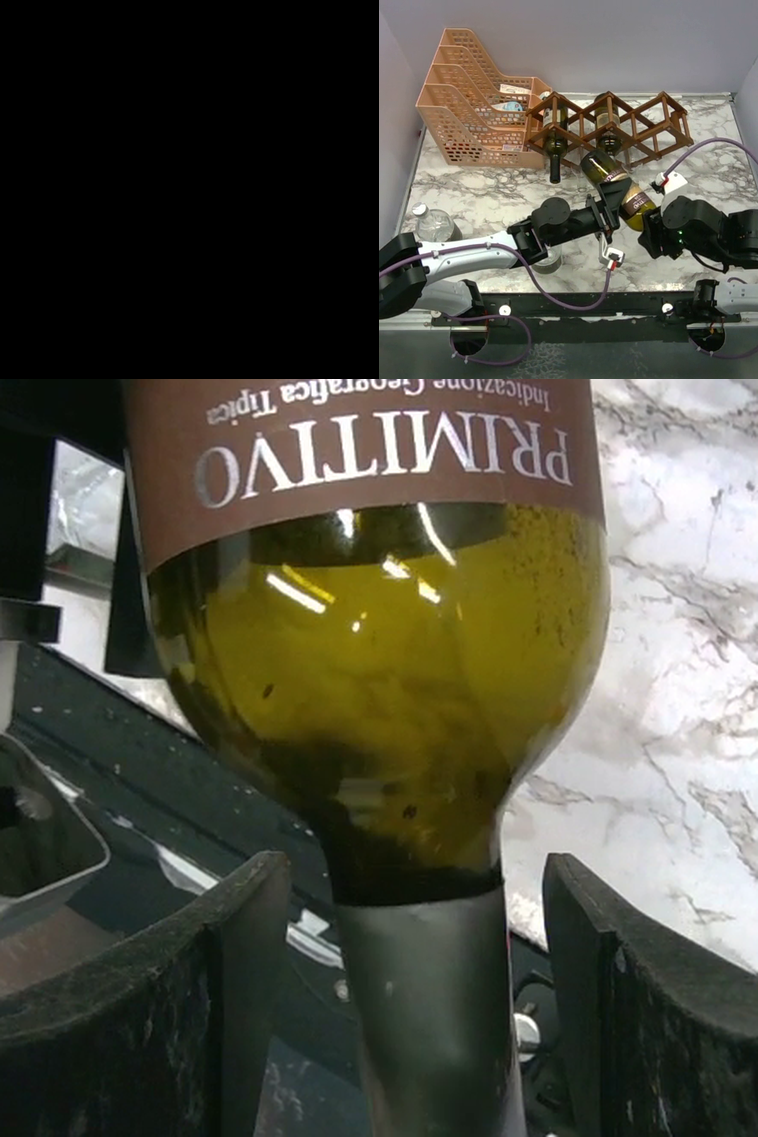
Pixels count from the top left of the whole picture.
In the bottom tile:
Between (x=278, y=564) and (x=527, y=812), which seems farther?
(x=527, y=812)

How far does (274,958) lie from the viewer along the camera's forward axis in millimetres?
138

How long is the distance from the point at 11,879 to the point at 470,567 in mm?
117

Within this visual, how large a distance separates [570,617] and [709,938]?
326mm

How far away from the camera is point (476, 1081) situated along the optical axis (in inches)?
4.66

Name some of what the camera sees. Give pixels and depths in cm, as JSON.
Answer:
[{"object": "brown label", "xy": [358, 431], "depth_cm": 9.7}]

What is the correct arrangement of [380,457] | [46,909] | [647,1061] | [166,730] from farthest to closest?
1. [166,730]
2. [46,909]
3. [380,457]
4. [647,1061]

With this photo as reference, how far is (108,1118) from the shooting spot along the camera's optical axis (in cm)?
7.1

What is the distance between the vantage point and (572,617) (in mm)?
109

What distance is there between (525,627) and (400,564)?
20 millimetres

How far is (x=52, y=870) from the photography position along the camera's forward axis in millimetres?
171

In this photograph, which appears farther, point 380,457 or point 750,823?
point 750,823

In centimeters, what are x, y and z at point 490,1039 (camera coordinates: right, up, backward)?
(1.8, -4.6, -11.9)

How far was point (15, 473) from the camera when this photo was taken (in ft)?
0.543

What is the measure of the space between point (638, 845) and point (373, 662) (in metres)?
0.318

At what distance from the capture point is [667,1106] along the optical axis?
0.066 metres

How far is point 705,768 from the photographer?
0.373m

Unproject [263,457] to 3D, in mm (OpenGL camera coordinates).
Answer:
(-15, 39, -100)
